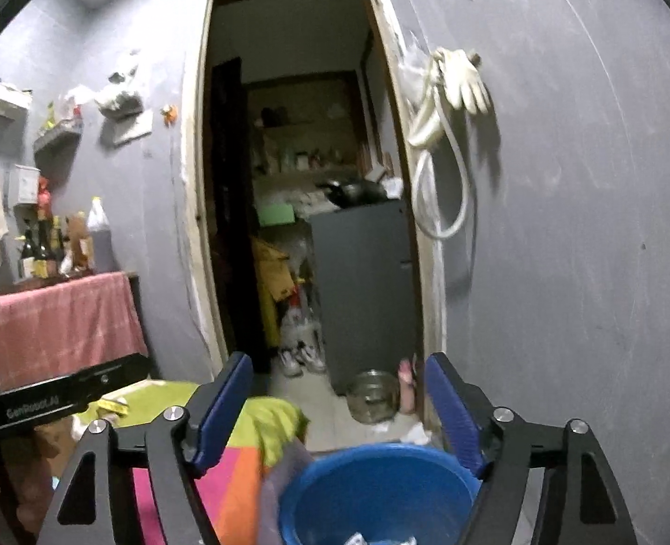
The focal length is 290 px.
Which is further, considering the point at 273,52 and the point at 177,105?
the point at 273,52

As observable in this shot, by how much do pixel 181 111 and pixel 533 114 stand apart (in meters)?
0.99

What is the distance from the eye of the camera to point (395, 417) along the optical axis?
3.466ft

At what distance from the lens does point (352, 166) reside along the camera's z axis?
2038 mm

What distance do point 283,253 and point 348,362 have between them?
2.818 feet

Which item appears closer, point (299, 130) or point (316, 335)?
point (316, 335)

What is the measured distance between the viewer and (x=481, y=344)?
30.64 inches

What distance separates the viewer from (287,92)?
76.89 inches

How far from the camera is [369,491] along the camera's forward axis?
390mm

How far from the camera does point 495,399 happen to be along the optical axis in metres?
0.69

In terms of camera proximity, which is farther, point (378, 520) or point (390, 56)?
point (390, 56)

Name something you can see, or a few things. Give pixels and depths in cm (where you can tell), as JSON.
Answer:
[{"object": "pink-draped stand", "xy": [67, 319]}, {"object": "steel bowl", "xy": [373, 396], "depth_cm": 105.6}, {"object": "grey cabinet", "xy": [361, 286], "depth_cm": 121.3}, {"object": "open doorway", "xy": [291, 202], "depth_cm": 204.4}]

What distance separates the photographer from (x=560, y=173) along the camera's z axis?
0.39 m

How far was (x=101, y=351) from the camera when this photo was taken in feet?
1.74

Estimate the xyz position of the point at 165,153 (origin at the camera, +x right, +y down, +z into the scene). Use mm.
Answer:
(-545, -387, 751)

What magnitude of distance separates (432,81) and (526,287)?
585 mm

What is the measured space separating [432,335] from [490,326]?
21.3 cm

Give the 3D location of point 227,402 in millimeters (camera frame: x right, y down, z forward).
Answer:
(-37, 44, 86)
